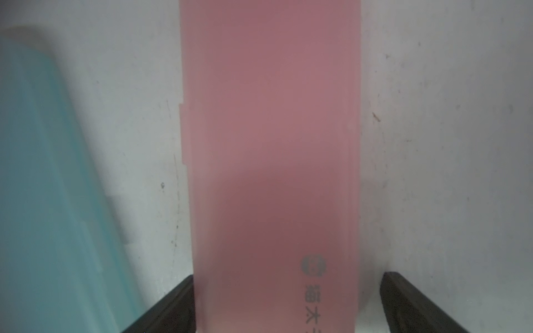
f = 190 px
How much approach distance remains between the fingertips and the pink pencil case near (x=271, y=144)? ~2.5 cm
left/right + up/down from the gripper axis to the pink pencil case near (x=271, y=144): left 0.6 cm, up 5.8 cm
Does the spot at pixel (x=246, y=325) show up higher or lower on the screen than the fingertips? lower
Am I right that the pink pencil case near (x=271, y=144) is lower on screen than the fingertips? no
